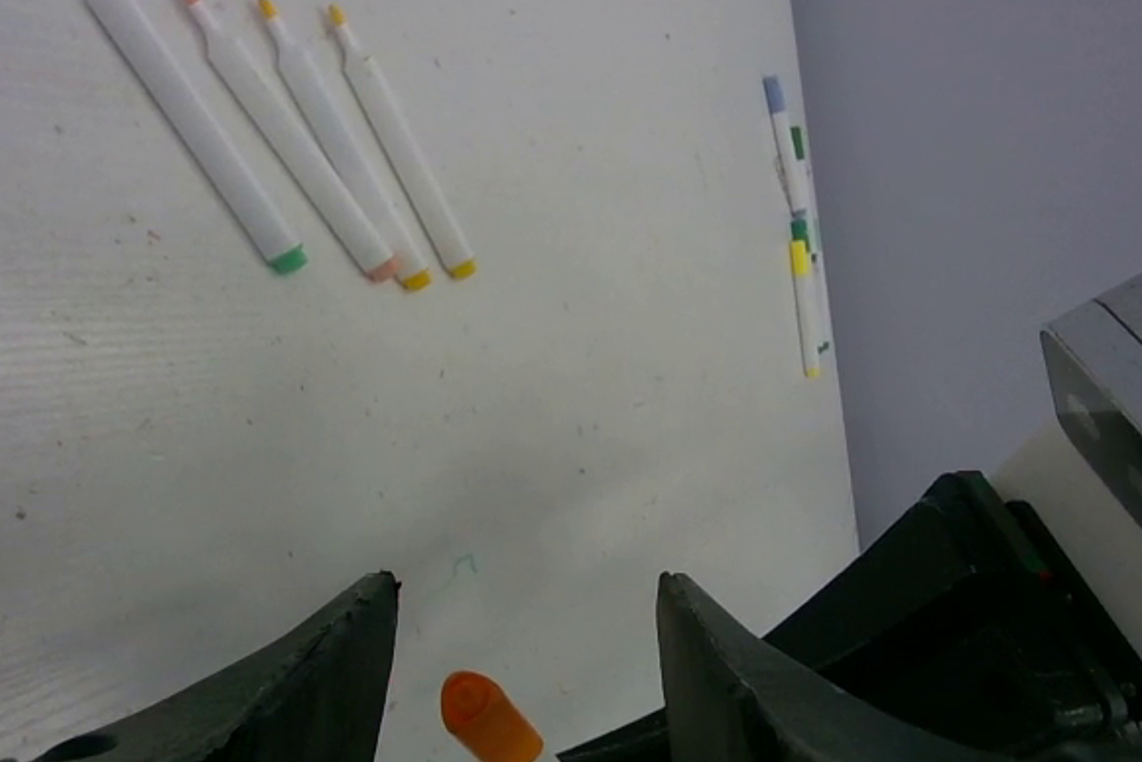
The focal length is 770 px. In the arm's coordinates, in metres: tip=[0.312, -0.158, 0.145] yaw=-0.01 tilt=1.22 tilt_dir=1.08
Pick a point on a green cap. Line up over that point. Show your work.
Green cap: pixel (288, 260)
Spot straight below the gripper: (187, 571)
Offset right in the image: about 0.022 m
Offset up in the image: about 0.104 m
Image right, in the arm's axes = (cos(yaw), sin(yaw)) = (cos(-0.01), sin(-0.01)) = (1.000, -0.010)
Image up, in the arm's axes = (-sin(yaw), cos(yaw)) = (0.010, 1.000)
Move = offset right * image right + offset up * image up = 0.022 * (1.000, -0.010) + 0.104 * (0.010, 1.000) = (0.023, 0.104) m
Goal = tip + move = (0.312, -0.158) + (0.023, 0.104) = (0.335, -0.054) m
Distance to move = sqrt(0.023^2 + 0.104^2) = 0.107 m
Lined up to begin with (within 0.02 m)? 0.107 >= 0.02, so no
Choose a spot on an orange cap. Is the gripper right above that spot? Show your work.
Orange cap: pixel (477, 711)
Spot straight below the gripper: (187, 571)
Offset right in the image: about -0.006 m, ignoring height (the point only appears right of the landing spot because of the viewpoint)
Offset up in the image: about -0.025 m
Image right, in the arm's axes = (cos(yaw), sin(yaw)) = (cos(-0.01), sin(-0.01)) = (1.000, -0.010)
Image up, in the arm's axes = (-sin(yaw), cos(yaw)) = (0.010, 1.000)
Move = offset right * image right + offset up * image up = -0.006 * (1.000, -0.010) + (-0.025) * (0.010, 1.000) = (-0.006, -0.025) m
Goal = tip + move = (0.312, -0.158) + (-0.006, -0.025) = (0.306, -0.183) m
Distance to move = sqrt((-0.006)^2 + (-0.025)^2) = 0.026 m
Lined up (within 0.02 m)? 0.026 >= 0.02, so no
